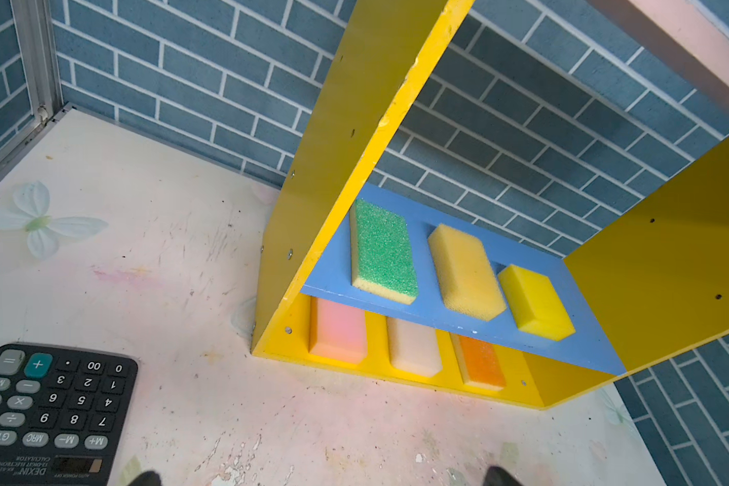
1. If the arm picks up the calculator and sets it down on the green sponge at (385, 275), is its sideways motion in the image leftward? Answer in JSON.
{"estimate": "no"}
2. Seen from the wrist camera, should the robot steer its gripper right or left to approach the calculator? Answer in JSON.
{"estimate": "left"}
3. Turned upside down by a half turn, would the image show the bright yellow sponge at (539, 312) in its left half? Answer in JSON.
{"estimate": "yes"}
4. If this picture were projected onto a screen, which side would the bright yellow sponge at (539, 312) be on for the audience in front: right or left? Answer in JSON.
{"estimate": "right"}
